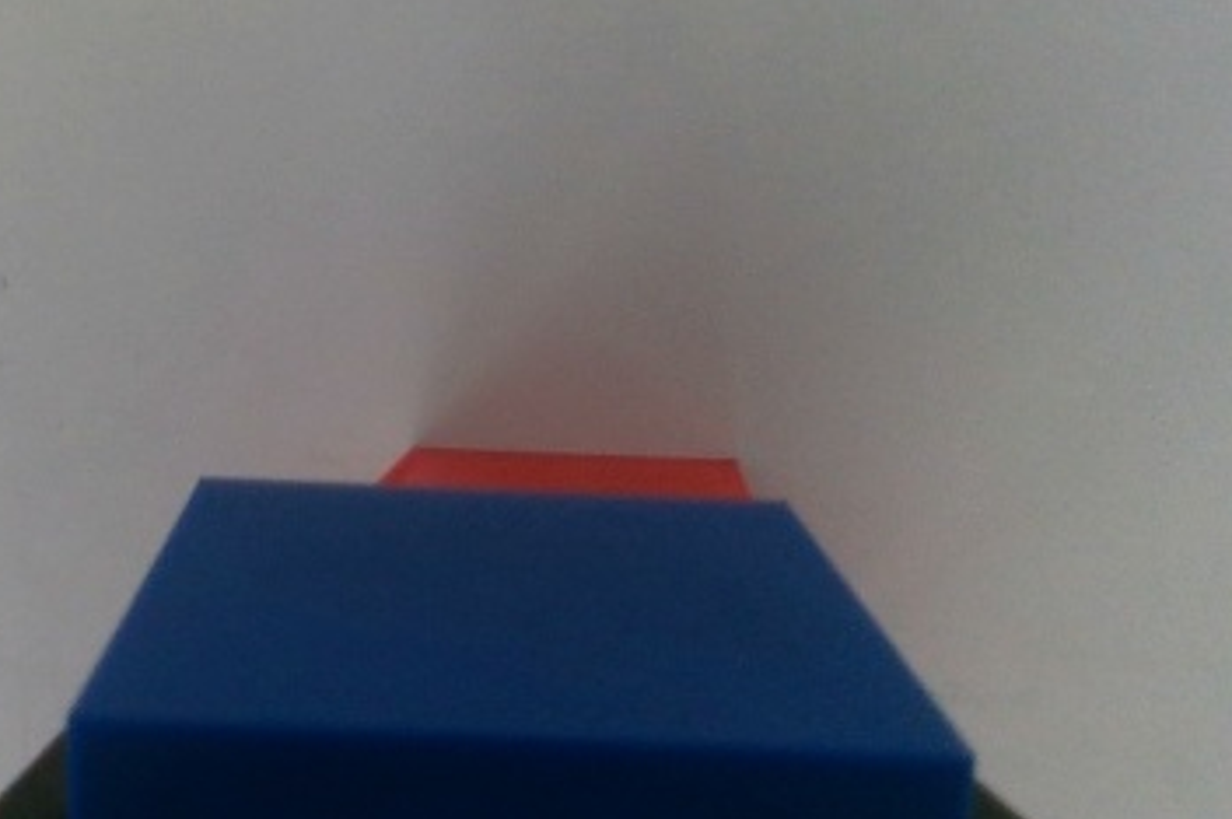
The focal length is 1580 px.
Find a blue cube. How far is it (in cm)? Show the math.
Pixel: (523, 782)
Endpoints: (68, 770), (971, 770)
Apparent size = 971 − 68 = 903 px
True size ≈ 5.6 cm
Depth = focal length × true size ÷ apparent size = 1580 × 5.6 ÷ 903 = 9.8 cm
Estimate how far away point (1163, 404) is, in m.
0.223
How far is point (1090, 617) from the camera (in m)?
0.227
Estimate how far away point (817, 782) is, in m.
0.099
